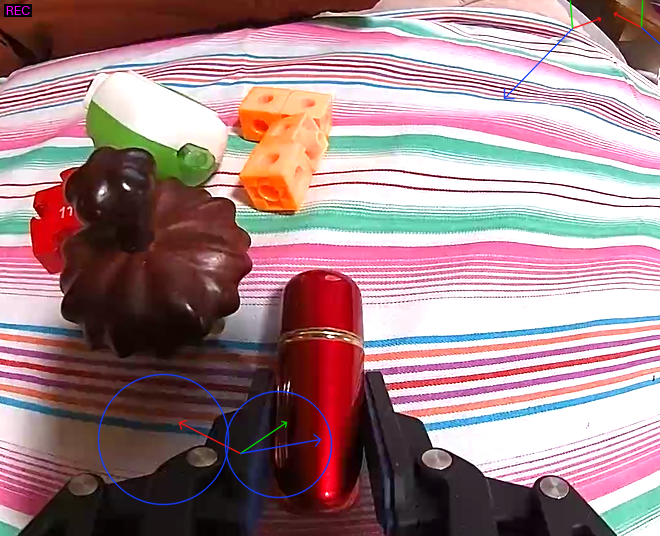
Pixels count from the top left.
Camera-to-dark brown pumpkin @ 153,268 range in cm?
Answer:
That's 10.1 cm.
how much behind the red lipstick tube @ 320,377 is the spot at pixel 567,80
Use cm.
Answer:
13.6 cm.
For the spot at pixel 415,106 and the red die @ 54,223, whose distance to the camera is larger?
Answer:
the spot at pixel 415,106
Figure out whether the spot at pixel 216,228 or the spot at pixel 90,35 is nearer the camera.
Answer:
I'd say the spot at pixel 216,228.
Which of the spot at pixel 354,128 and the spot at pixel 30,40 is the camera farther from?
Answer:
The spot at pixel 30,40 is further.
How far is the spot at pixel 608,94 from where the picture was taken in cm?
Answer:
The camera is 23.9 cm from the spot at pixel 608,94.
